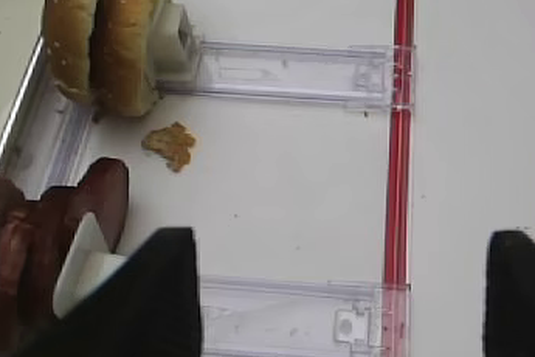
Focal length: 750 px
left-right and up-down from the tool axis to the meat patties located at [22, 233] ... Left: 12.1 cm, down: 8.7 cm.
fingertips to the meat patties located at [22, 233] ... 21.1 cm.
